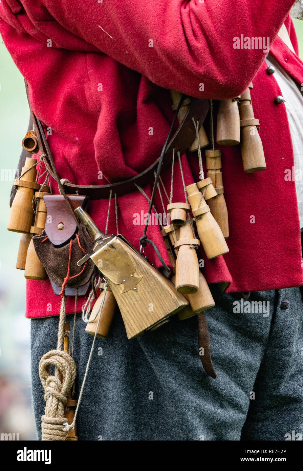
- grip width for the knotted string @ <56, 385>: 4.0 cm
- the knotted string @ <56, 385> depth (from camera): 96.6 cm
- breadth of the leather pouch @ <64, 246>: 8.1 cm
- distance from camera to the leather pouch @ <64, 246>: 99.9 cm
